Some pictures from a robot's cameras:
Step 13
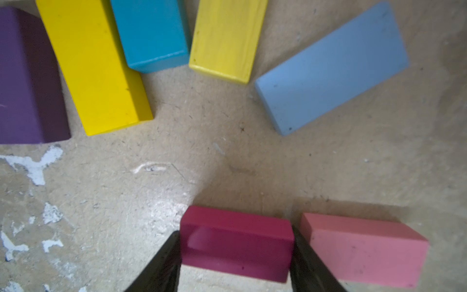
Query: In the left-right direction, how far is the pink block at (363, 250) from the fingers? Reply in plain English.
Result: 6.9 cm right to line up with the pink block at (363, 250).
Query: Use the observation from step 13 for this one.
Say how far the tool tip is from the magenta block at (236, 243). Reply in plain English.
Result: 1.0 cm in a straight line.
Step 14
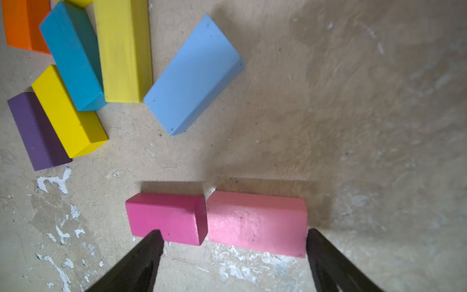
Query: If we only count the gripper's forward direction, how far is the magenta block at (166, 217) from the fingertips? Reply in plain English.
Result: Roughly 2.0 cm.
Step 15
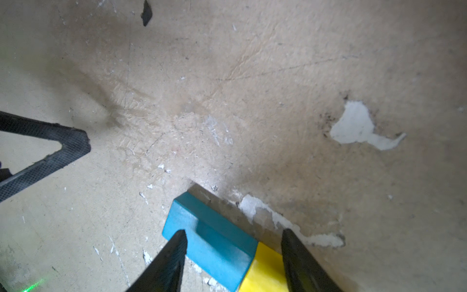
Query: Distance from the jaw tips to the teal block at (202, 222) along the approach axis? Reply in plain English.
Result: 0.9 cm in the pointing direction.
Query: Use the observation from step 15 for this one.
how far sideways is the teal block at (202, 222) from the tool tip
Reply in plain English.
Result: It comes to 1.9 cm left.
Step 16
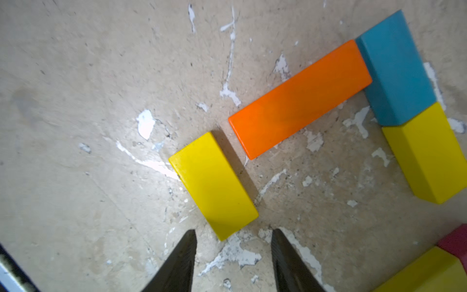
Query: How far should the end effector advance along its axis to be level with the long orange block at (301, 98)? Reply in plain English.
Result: About 3.9 cm, forward only.
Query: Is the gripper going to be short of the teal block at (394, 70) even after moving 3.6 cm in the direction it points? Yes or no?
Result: Yes
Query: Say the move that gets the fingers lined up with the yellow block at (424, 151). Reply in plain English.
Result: 12.6 cm right and 3.6 cm up, roughly.
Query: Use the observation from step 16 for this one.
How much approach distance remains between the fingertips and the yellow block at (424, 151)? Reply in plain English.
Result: I'd say 3.3 cm.
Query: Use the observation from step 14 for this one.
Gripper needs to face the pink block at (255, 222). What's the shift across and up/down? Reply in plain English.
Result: That's 1.3 cm right and 0.9 cm up.
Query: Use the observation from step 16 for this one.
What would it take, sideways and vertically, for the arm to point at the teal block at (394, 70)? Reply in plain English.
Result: 10.0 cm right and 8.1 cm up, roughly.
